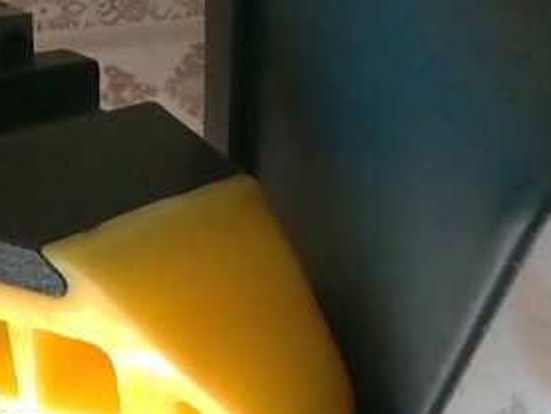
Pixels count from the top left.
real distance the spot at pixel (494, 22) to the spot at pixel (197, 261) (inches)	2
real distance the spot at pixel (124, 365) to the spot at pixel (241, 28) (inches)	2
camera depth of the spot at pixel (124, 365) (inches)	3
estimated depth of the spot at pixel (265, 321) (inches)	4
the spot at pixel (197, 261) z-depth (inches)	4
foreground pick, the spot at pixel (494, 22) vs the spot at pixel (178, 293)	spot at pixel (494, 22)
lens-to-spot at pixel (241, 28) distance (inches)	4
